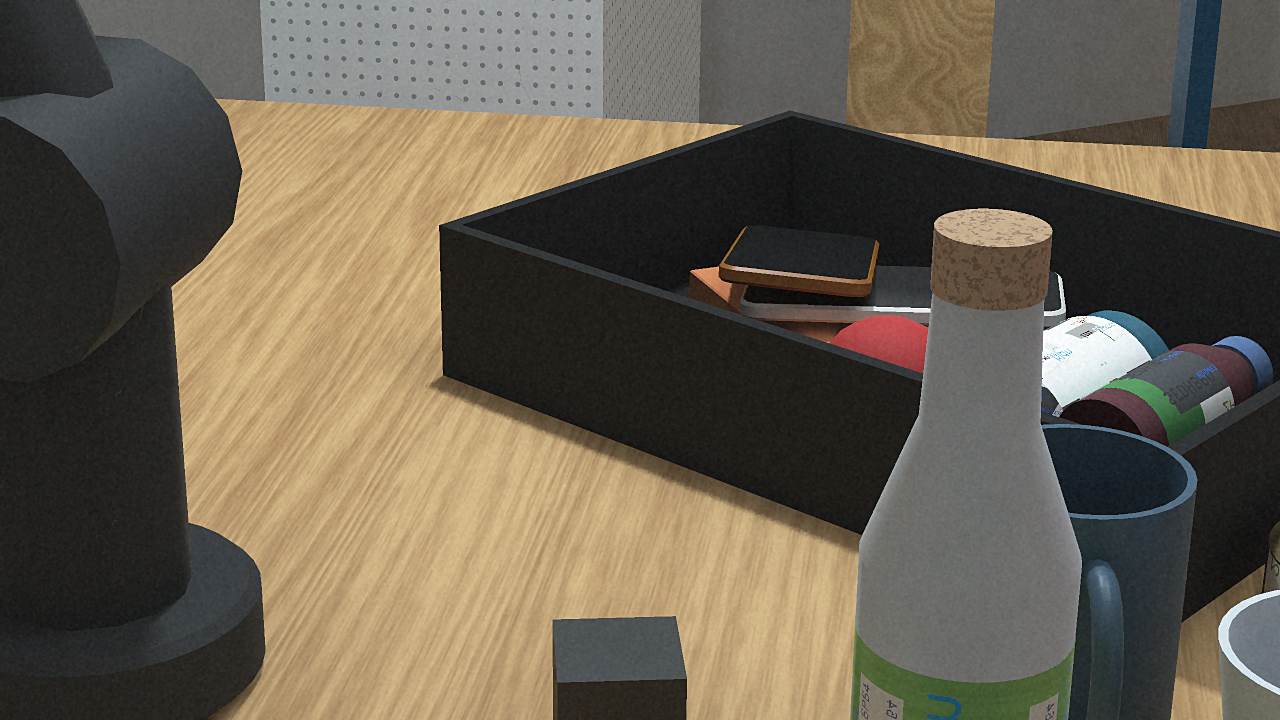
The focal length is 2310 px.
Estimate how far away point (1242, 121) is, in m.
4.611
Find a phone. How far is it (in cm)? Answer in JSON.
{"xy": [801, 261], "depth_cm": 108.8}
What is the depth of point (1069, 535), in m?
0.612
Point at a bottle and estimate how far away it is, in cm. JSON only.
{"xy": [973, 504], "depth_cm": 59.6}
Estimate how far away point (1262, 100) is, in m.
4.753
